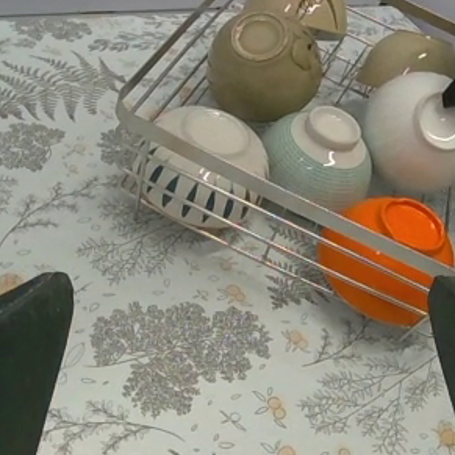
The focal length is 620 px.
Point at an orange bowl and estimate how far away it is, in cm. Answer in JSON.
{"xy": [401, 219], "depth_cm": 47.8}
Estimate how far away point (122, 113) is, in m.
0.42
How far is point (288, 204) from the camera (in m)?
0.41
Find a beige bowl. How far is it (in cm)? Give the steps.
Position in the image: (404, 52)
Endpoints: (364, 61), (454, 50)
Size in pixels = √((454 - 364)² + (61 - 50)²) = 91 px
Actual size ≈ 9.1 cm
Depth = focal length · actual size / size in pixels = 620 · 9.1 / 91 = 62.0 cm
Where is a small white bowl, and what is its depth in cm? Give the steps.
Position in the image: (421, 144)
Endpoints: (402, 75), (445, 186)
Size in pixels = √((445 - 402)² + (186 - 75)²) = 119 px
Actual size ≈ 10.9 cm
Depth = focal length · actual size / size in pixels = 620 · 10.9 / 119 = 56.8 cm
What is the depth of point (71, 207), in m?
0.49
